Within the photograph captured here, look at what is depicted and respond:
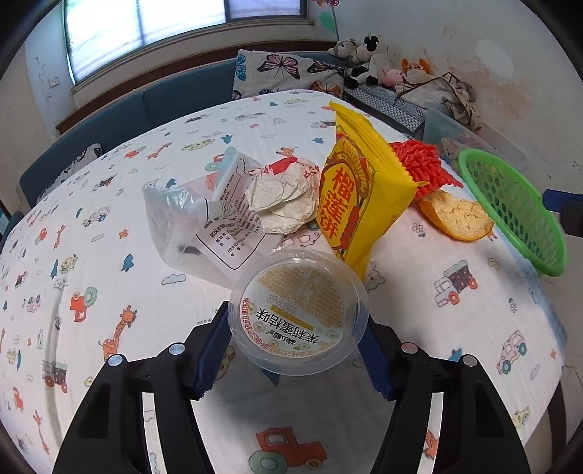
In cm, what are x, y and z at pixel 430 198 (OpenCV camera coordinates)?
(12.5, -3.6, 17.3)

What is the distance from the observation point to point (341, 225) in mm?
136

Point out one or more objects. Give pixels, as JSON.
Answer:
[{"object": "clear cup", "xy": [297, 314]}]

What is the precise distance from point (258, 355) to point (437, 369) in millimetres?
76

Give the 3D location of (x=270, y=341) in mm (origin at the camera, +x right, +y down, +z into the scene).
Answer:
(-10, 48, 95)

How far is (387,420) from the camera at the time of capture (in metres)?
0.09

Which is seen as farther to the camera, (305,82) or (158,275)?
(305,82)

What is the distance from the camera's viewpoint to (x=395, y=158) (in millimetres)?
94

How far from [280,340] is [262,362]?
0.046ft

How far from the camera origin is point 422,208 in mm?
178

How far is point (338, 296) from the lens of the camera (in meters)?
0.11

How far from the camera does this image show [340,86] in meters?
1.02

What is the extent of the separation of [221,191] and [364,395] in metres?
0.16

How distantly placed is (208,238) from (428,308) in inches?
6.11

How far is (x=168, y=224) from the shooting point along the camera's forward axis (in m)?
0.11

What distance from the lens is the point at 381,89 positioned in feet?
2.98

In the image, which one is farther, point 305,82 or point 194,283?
point 305,82

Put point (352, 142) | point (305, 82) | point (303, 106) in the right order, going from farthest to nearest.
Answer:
point (305, 82) > point (303, 106) > point (352, 142)
